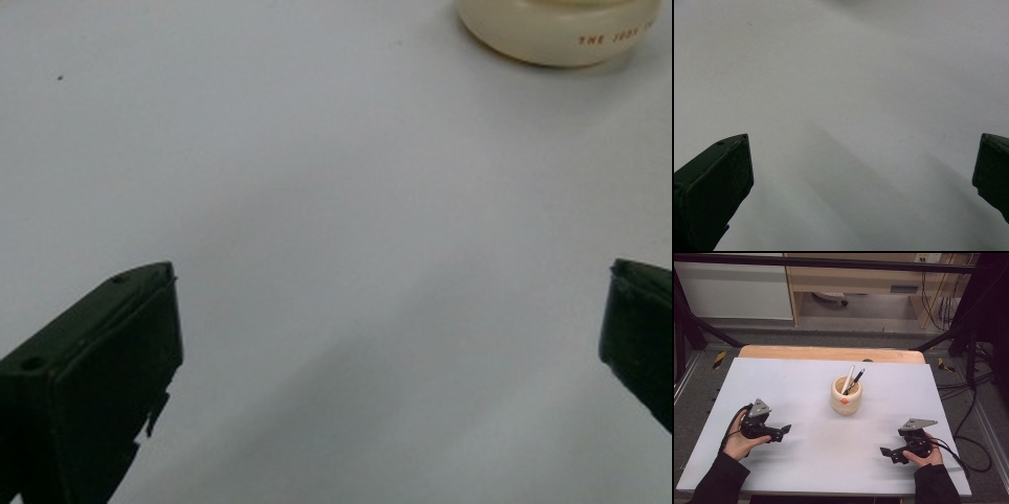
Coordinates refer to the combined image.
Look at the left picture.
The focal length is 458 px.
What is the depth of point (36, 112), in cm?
21.7
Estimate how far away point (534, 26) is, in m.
0.211
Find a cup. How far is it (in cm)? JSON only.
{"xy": [557, 32], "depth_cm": 20.9}
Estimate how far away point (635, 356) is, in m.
0.082
